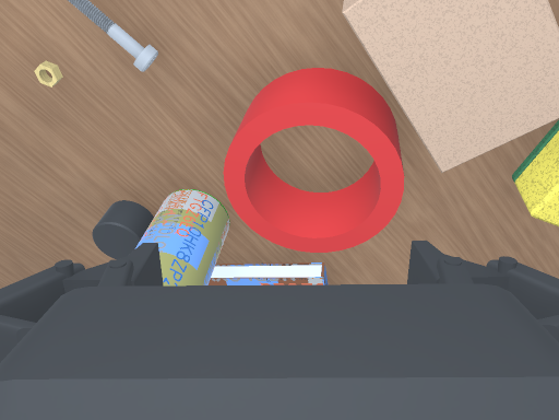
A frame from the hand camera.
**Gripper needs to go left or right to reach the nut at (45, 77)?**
left

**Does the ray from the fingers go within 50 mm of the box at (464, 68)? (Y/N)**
N

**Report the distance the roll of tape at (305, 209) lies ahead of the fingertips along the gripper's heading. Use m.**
0.139

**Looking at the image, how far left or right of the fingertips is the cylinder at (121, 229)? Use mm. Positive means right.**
-118

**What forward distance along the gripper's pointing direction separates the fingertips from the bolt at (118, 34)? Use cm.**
13.1

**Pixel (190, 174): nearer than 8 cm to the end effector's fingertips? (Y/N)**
N

